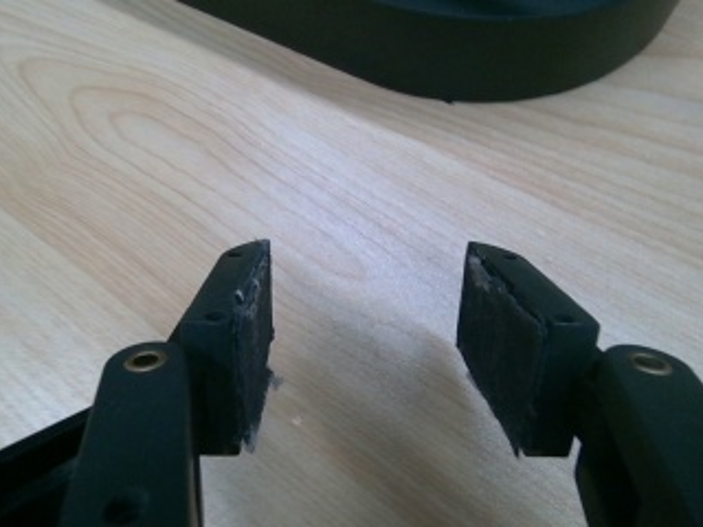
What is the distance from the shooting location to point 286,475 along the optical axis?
107 millimetres

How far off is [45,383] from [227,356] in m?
0.077

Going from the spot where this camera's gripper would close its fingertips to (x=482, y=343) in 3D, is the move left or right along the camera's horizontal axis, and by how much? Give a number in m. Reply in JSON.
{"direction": "right", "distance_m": 0.021}

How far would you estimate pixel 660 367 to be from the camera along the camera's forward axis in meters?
0.069

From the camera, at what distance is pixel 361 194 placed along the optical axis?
0.141m

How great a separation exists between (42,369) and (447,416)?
0.335ft

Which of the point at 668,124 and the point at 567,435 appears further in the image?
the point at 668,124

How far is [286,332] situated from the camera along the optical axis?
122 mm

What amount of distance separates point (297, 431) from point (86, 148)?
0.115 m

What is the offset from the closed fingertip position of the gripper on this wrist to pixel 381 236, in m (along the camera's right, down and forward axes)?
(0.005, -0.014, 0.022)

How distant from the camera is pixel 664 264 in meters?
0.129

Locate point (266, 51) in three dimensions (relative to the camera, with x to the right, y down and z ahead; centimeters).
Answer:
(-3.1, -7.6, 17.0)

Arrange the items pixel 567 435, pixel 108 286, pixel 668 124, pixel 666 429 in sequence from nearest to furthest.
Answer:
pixel 666 429, pixel 567 435, pixel 108 286, pixel 668 124

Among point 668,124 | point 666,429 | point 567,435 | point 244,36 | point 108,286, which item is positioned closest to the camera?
point 666,429

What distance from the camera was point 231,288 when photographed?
80mm

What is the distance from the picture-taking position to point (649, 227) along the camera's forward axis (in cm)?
13.4

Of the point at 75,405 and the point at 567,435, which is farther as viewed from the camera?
the point at 75,405

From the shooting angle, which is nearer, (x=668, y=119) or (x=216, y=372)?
(x=216, y=372)

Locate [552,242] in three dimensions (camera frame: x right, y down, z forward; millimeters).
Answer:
(54, -6, 132)

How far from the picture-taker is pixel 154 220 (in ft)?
0.455

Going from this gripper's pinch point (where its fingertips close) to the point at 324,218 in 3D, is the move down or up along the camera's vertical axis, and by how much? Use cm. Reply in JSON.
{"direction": "up", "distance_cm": 1.9}

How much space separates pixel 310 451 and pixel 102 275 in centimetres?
7.6

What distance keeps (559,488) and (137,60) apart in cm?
18.6

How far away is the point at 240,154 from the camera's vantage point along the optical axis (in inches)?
5.86

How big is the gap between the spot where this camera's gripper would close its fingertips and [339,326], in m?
0.015

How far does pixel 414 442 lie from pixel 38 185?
0.136 meters

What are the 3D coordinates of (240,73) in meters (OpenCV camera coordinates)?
(-0.039, -0.067, 0.165)
